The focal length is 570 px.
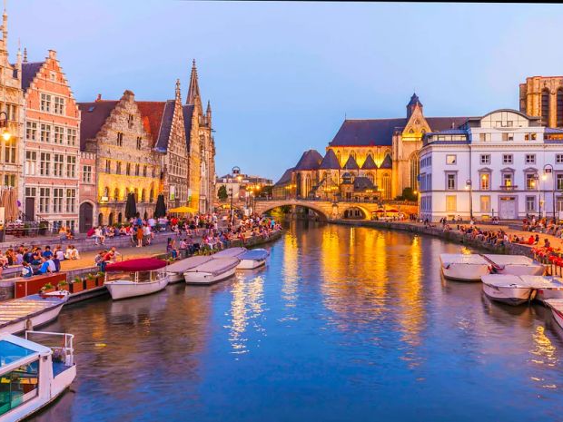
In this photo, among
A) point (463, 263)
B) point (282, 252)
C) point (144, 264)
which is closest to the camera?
point (144, 264)

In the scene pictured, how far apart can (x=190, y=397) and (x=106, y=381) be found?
8.47ft

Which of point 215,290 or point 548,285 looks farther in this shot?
point 215,290

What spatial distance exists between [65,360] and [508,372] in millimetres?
12625

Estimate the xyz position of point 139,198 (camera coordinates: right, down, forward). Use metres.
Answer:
(-14.31, -1.28, 57.28)

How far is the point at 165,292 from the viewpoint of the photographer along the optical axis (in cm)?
2974

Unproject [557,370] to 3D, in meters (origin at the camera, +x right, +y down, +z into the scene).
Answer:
(8.15, 4.72, 16.52)

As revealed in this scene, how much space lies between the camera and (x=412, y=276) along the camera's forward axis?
121 ft

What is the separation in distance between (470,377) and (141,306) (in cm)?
1544

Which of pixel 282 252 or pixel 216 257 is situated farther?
pixel 282 252

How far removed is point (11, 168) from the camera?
39842mm

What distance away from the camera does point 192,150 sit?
7353 centimetres

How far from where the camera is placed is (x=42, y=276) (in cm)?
2386

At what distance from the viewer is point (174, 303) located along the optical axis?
1067 inches

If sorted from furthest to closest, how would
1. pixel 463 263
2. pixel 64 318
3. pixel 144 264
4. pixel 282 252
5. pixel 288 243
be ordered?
pixel 288 243 > pixel 282 252 > pixel 463 263 > pixel 144 264 > pixel 64 318

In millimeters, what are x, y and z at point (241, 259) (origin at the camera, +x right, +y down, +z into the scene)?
(-2855, 3486, 40981)

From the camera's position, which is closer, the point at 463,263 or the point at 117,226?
the point at 463,263

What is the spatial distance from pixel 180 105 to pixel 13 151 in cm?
2732

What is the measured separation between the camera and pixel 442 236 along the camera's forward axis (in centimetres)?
6808

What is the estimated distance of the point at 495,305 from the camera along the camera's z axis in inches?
1051

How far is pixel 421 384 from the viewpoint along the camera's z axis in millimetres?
15743

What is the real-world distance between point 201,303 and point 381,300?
892 cm

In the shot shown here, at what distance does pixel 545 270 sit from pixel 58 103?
121 feet
